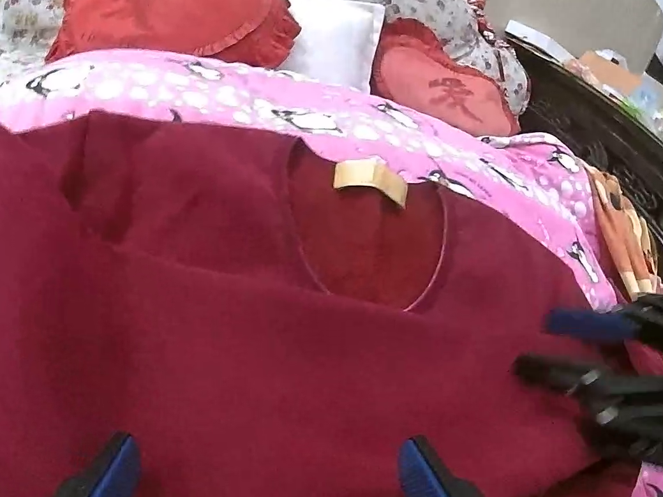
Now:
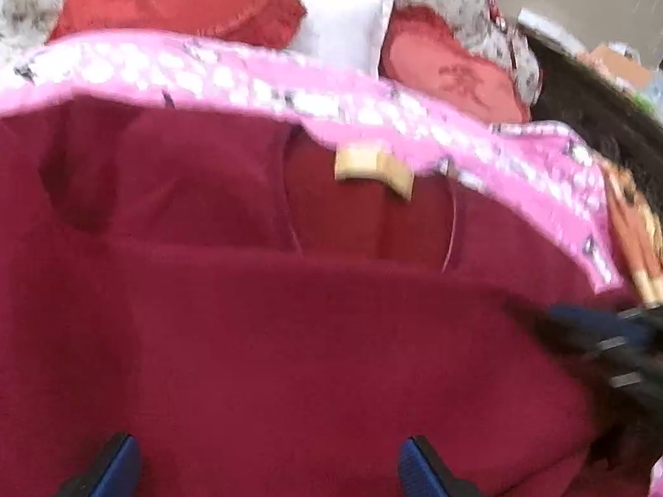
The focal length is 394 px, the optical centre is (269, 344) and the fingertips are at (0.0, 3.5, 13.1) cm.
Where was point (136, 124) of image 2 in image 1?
[150, 139]
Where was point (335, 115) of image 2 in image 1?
[332, 129]
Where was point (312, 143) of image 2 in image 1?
[313, 156]
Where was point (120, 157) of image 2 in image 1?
[135, 171]
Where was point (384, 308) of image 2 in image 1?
[383, 316]
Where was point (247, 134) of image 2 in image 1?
[252, 149]
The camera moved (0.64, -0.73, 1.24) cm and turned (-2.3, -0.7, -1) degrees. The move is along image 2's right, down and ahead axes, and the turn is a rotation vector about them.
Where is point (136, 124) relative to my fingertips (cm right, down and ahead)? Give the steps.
In image 1: (150, 139)
Lens distortion: too large to triangulate
Depth by eye ≈ 16.0 cm
Right of the camera ≈ -6.4 cm
Down from the camera ≈ -10.6 cm
From the fingertips = (right, down, depth) - fingertips = (-6.4, -10.6, 16.0) - (0.0, 3.5, 13.1) = (-6.4, -14.1, 2.9) cm
If I closed now, would that point be between the fingertips? no
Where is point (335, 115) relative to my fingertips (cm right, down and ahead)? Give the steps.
In image 1: (332, 129)
Lens distortion: too large to triangulate
Depth by eye ≈ 23.4 cm
Right of the camera ≈ 4.5 cm
Down from the camera ≈ -15.7 cm
From the fingertips = (right, down, depth) - fingertips = (4.5, -15.7, 23.4) - (0.0, 3.5, 13.1) = (4.5, -19.2, 10.3) cm
If I closed now, would that point be between the fingertips? no
